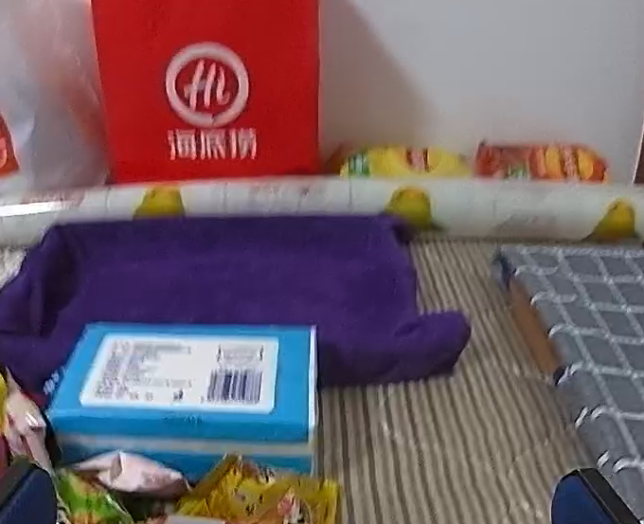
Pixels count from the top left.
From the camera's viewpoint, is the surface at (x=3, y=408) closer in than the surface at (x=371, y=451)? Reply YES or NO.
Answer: YES
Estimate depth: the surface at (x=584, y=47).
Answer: approx. 0.665 metres
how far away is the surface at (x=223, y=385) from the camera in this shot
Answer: approx. 0.324 metres
